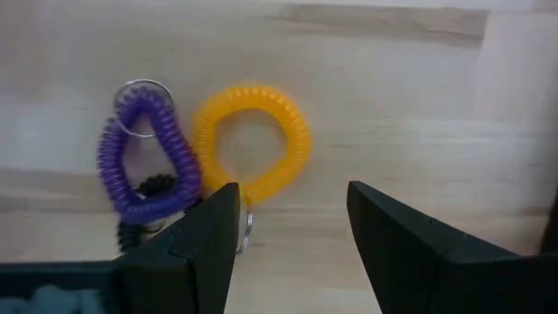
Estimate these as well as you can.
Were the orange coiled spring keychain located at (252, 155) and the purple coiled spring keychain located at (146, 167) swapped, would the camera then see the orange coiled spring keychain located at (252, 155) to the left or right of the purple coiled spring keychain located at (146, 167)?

left

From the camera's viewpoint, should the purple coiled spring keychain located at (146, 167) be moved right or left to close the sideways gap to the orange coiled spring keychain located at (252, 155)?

right

